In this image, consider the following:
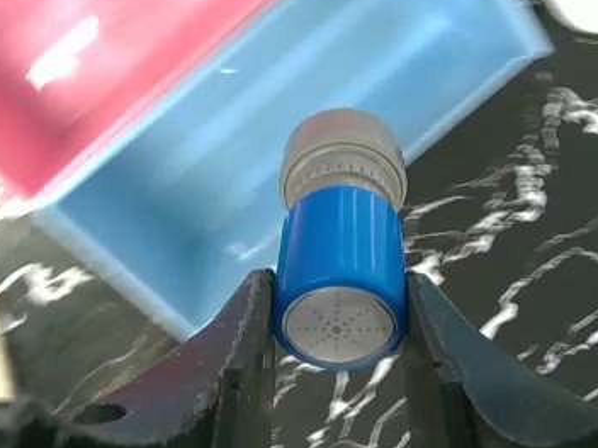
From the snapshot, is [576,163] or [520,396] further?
[576,163]

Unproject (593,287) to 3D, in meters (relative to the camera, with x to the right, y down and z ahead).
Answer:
(0.169, 0.037, 0.370)

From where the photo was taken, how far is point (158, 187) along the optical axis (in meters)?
0.29

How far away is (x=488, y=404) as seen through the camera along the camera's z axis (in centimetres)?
7.5

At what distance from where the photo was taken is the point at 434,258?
13.46 inches

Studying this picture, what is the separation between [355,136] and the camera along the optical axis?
6.31 inches

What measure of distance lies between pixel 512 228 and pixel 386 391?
28.1 cm

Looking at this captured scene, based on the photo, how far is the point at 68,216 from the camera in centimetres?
22.4

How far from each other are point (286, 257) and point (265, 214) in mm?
174

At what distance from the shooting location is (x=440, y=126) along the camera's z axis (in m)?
0.24

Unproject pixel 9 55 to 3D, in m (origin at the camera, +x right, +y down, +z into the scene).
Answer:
(-0.113, -0.066, 0.265)

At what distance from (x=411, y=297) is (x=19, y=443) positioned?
98mm

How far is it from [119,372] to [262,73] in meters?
0.16

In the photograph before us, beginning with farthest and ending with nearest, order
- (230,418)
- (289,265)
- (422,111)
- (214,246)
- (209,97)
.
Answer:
1. (214,246)
2. (209,97)
3. (422,111)
4. (289,265)
5. (230,418)

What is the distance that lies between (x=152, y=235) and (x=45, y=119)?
6.3 cm

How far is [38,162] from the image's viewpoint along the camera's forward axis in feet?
0.81

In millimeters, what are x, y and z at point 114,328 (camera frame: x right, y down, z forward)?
(-86, 49, 321)

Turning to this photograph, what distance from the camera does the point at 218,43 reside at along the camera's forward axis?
0.21 m

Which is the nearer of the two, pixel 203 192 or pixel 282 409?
pixel 282 409

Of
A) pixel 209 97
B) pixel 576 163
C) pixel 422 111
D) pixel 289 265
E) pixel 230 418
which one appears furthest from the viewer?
pixel 576 163

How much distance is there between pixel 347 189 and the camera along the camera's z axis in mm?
144

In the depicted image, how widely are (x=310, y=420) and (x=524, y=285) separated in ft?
0.45

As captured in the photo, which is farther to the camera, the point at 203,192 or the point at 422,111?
the point at 203,192
